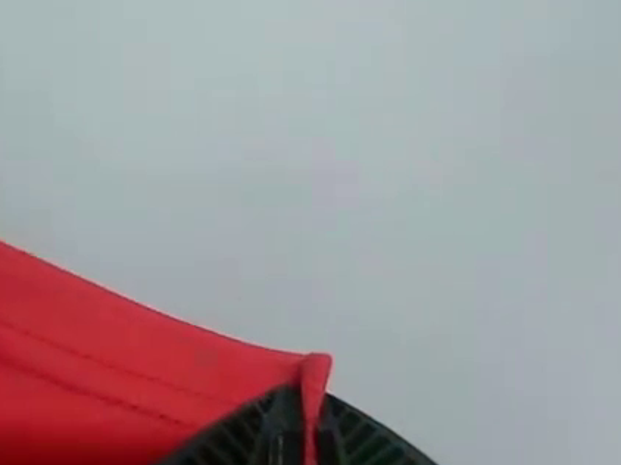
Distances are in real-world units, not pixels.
Between point column 289, row 159 and point column 604, row 449, what's the distance?
339 mm.
Quick one: depth of point column 518, row 306?
474 mm.
Please tell me the depth of point column 618, row 187 as seen from the camera.
439 mm.
What's the distance to point column 524, row 283 from the camera position?
468 mm.
What depth does the camera see point column 289, row 159 at?
464 mm.
How far from the camera would you say point column 474, row 274 is?
470 mm.
I'd like the distance from the camera to point column 604, row 449.
511 mm.
Looking at this photo, what's the depth of point column 406, row 187?
461 mm.
